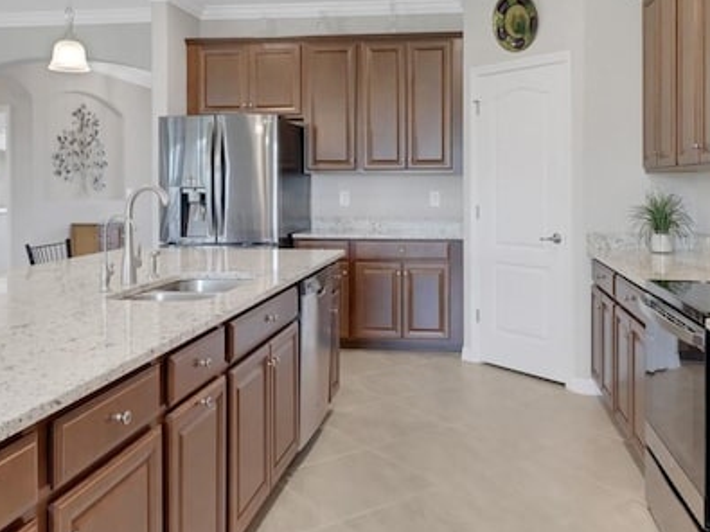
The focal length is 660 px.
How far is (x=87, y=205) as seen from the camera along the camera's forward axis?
28.4 ft

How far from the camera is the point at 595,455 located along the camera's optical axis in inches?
122

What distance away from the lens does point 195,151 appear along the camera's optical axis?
4.83 metres

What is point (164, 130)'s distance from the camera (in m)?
4.89

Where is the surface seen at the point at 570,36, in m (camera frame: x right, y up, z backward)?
(1.30, 1.38, -3.86)

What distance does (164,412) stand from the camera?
169 centimetres

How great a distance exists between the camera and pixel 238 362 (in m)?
2.17

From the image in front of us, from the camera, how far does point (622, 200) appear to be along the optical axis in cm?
389

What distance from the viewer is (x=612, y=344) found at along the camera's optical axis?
3.31 m

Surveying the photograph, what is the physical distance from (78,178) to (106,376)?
8045mm

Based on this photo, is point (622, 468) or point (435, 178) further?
point (435, 178)

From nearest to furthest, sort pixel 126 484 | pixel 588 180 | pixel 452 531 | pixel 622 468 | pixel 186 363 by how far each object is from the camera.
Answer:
pixel 126 484 → pixel 186 363 → pixel 452 531 → pixel 622 468 → pixel 588 180

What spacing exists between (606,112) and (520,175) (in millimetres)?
669

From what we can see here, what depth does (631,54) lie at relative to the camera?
3.78 meters

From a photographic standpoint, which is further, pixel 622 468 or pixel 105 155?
pixel 105 155

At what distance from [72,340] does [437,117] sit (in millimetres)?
3866

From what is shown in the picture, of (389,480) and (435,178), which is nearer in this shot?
(389,480)

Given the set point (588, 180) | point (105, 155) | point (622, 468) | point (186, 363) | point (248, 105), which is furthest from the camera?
point (105, 155)

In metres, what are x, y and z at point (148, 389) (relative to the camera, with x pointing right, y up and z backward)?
(-0.48, -0.28, -1.59)

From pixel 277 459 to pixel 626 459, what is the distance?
1.59m

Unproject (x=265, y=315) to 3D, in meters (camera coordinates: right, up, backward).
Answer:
(-0.32, -0.17, -2.42)

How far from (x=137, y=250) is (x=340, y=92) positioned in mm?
2957

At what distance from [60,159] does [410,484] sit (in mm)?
7354
